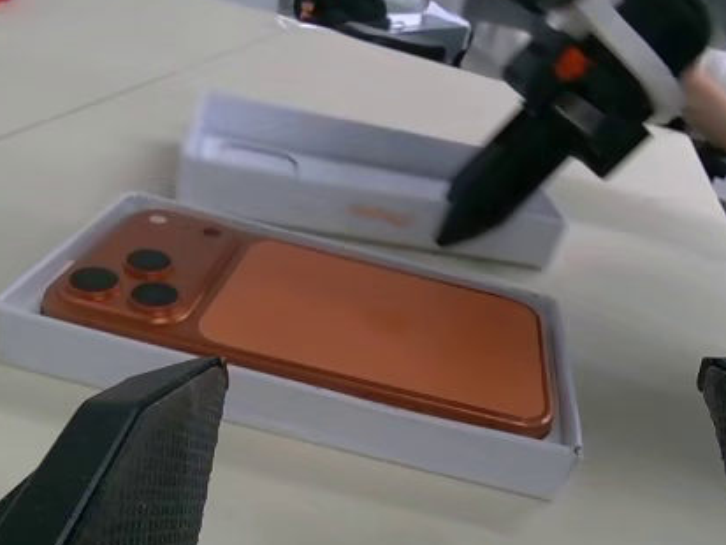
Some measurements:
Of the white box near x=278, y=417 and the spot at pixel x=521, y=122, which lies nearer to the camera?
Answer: The white box near x=278, y=417.
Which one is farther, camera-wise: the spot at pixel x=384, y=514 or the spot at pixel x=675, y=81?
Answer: Probably the spot at pixel x=675, y=81.
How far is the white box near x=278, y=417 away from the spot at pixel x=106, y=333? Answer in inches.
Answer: I get 2.2 inches.
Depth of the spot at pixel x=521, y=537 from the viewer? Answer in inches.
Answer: The depth is 7.3 inches.
